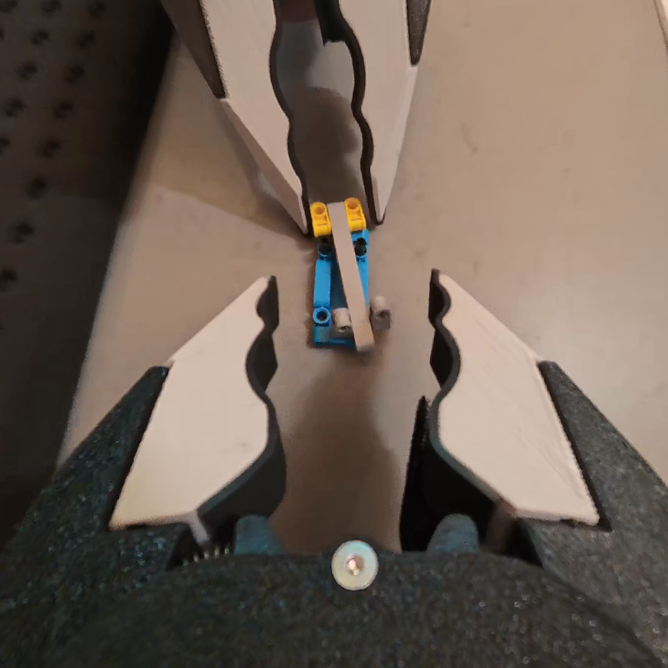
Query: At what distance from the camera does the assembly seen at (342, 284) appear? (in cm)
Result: 17.7 centimetres
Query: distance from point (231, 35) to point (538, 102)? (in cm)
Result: 16.6 centimetres
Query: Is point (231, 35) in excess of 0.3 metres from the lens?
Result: Nope
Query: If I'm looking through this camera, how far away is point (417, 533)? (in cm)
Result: 15.7 centimetres
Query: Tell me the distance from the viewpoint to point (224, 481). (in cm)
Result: 6.9 centimetres
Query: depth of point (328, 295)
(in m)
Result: 0.173 metres
